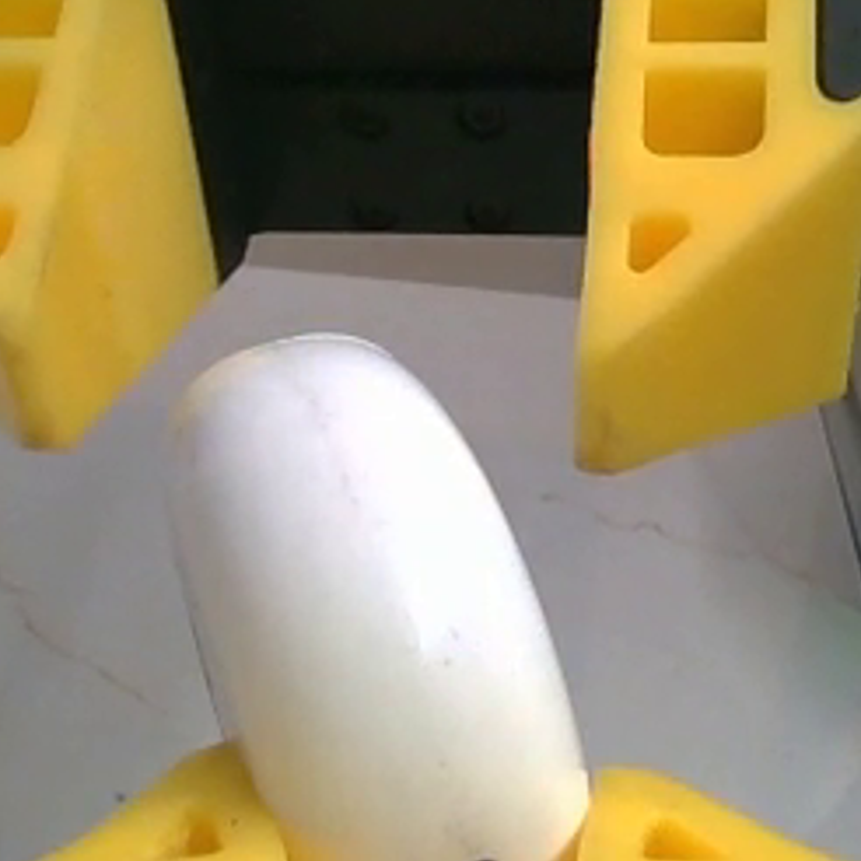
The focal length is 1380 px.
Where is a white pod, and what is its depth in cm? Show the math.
Pixel: (362, 603)
Edges: (228, 734), (543, 628)
Size in the image = √((543 − 228)² + (734 − 628)²) = 332 px
Real size ≈ 2.0 cm
Depth = focal length × real size ÷ size in the image = 1380 × 2.0 ÷ 332 = 8.3 cm
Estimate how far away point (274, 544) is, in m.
0.081
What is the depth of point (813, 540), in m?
0.498
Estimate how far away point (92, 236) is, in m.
0.135
